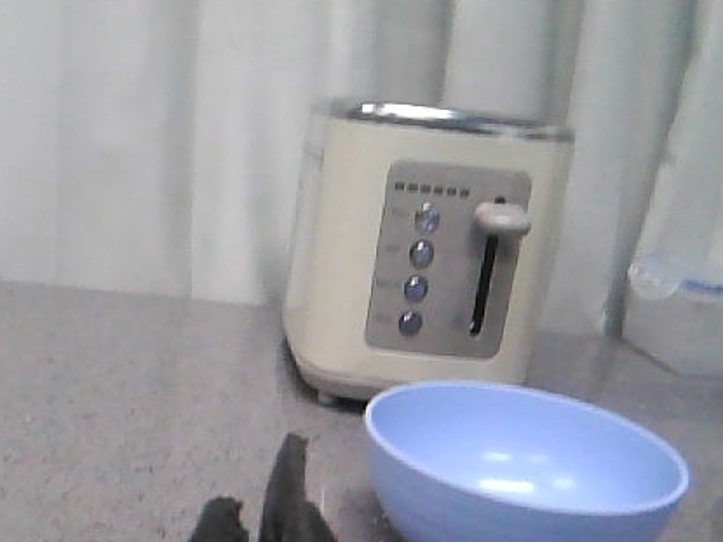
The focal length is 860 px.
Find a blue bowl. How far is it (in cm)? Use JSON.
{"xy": [607, 483], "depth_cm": 39.0}
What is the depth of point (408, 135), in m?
0.48
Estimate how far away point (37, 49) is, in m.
0.70
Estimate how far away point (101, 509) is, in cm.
38.6
